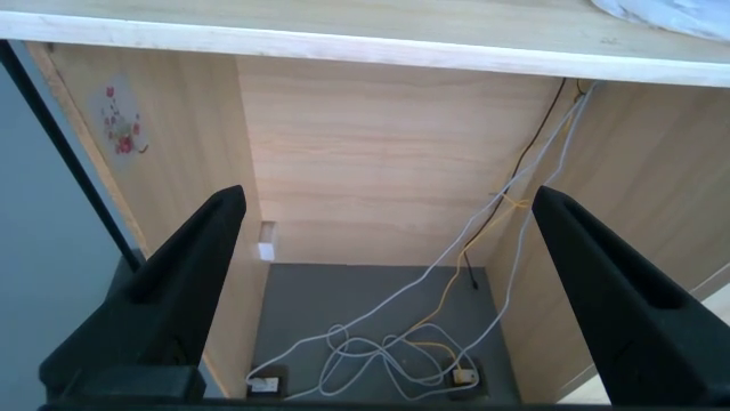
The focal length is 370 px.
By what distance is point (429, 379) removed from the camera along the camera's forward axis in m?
1.097

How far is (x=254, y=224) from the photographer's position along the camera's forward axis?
1028mm

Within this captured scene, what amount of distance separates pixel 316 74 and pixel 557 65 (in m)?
0.614

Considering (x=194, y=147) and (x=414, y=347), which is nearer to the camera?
(x=194, y=147)

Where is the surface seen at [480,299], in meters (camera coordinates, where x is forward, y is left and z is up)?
(1.262, -0.362, -0.261)

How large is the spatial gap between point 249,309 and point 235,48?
85.6 centimetres

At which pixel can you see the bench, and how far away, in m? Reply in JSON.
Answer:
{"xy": [341, 41], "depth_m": 0.260}

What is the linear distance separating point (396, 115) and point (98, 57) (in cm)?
63.2

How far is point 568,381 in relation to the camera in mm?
897

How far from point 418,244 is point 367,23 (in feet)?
3.299

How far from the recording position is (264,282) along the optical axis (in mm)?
1199

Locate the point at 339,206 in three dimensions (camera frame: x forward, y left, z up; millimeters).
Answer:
(1097, 82, 35)

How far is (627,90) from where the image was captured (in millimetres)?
735

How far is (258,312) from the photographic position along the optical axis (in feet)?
3.733

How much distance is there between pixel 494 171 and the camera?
102.9 centimetres

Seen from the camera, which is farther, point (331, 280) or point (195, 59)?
point (331, 280)

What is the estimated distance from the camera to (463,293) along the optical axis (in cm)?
126.7

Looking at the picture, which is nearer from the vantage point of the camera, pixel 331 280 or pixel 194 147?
pixel 194 147
